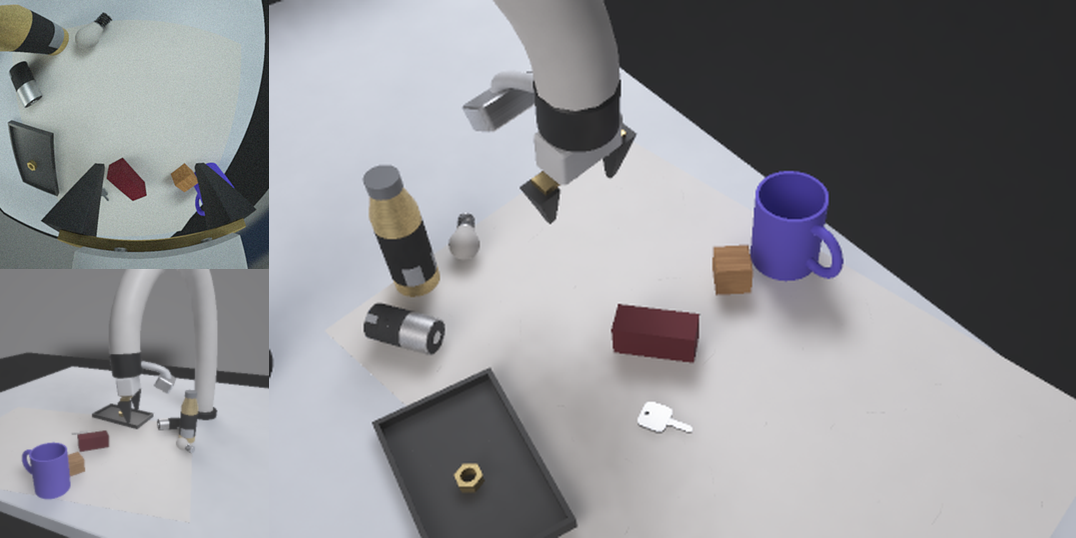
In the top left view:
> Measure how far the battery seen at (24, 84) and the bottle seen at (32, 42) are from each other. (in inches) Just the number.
3
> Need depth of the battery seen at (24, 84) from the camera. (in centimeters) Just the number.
12
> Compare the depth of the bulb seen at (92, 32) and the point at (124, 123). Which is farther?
point at (124, 123)
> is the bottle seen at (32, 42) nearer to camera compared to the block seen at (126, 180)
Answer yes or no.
yes
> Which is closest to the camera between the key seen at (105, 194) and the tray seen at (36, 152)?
tray
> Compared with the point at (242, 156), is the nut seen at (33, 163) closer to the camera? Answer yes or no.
yes
